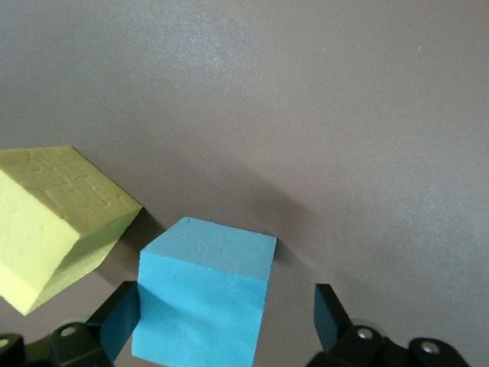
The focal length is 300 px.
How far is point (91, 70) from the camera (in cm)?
18.5
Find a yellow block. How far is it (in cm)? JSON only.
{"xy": [53, 221], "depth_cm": 13.9}
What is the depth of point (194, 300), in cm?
13.7
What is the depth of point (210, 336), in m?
0.14
